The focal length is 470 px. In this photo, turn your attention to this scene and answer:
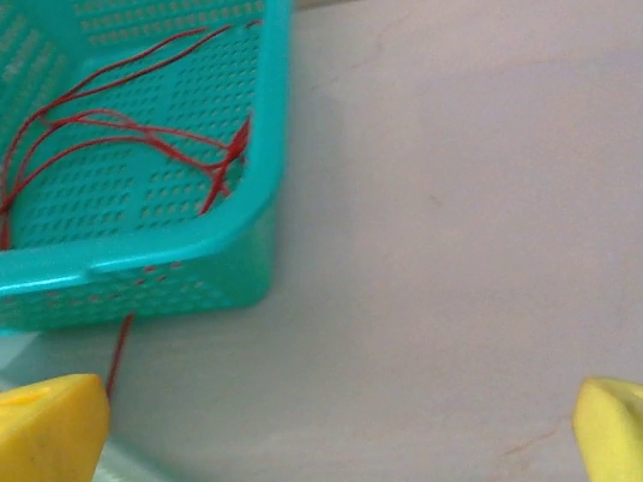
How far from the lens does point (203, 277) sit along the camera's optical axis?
20.6 centimetres

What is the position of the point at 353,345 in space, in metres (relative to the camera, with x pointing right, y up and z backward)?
(0.016, -0.051, -0.229)

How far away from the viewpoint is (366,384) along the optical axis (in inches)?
8.53

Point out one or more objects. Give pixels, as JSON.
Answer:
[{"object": "dark red cable", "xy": [109, 125]}]

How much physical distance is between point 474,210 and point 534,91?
11.0 cm

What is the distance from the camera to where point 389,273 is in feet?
0.81

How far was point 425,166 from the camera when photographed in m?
0.29

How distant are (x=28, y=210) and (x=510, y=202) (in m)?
0.32

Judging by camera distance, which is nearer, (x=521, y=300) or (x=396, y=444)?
(x=396, y=444)

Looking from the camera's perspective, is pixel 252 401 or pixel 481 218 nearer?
pixel 252 401

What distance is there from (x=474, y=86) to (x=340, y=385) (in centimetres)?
22.4

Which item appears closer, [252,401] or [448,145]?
[252,401]

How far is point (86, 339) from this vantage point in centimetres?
26.0

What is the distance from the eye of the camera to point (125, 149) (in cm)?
34.9

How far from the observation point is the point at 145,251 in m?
0.15

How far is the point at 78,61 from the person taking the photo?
431 mm

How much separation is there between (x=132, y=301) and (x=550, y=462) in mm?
193

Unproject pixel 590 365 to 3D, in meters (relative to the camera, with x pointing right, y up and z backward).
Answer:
(0.117, -0.054, -0.201)
